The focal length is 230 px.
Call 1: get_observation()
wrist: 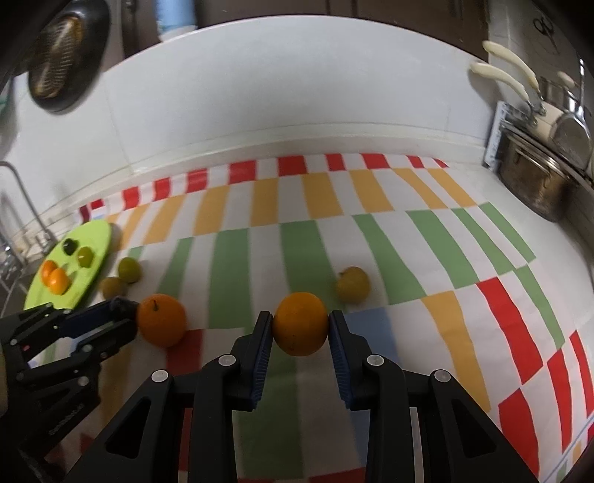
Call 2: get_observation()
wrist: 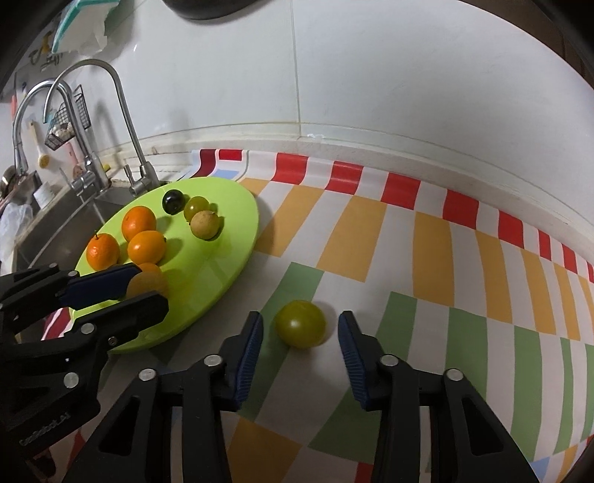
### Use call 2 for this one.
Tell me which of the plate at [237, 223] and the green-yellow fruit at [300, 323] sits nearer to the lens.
green-yellow fruit

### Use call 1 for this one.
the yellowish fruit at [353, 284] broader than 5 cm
no

